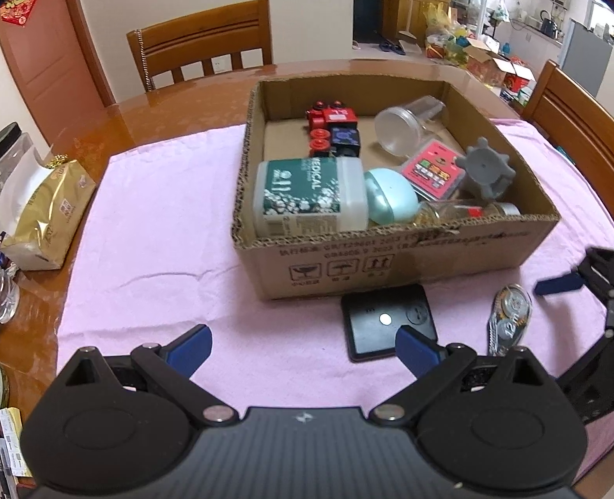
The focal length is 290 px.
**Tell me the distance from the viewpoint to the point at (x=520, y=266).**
About 228 mm

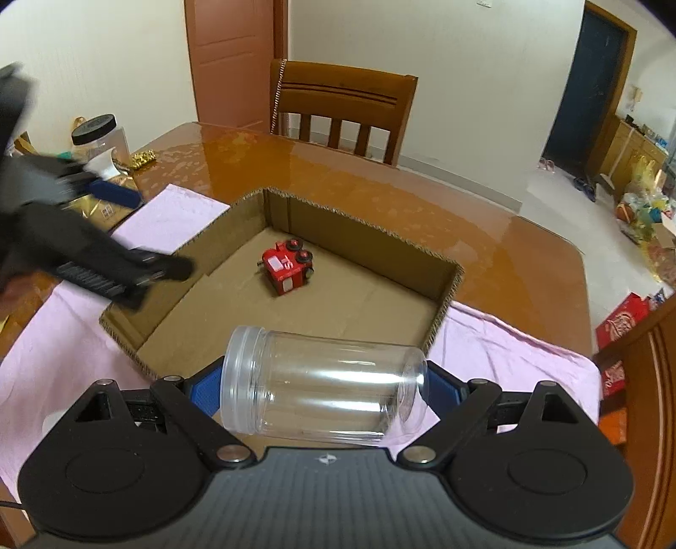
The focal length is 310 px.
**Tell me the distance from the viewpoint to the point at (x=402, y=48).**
About 1408 mm

